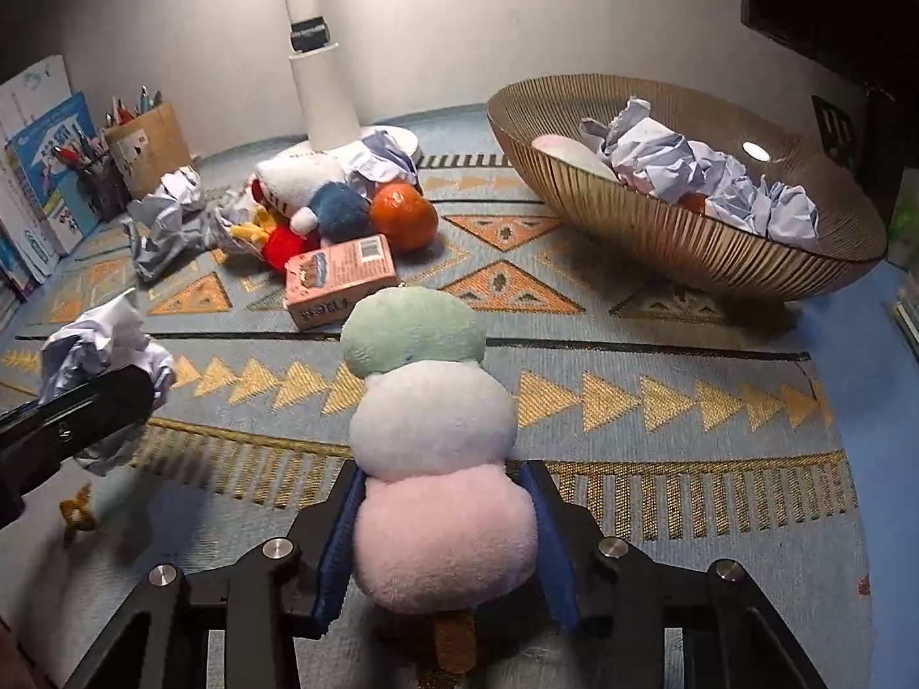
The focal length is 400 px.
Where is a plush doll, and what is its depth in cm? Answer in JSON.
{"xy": [443, 528], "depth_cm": 9.2}
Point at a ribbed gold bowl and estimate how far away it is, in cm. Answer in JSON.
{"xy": [697, 251], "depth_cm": 12.7}
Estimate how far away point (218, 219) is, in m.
0.217
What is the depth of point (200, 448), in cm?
16.1
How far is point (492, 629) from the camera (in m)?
0.108
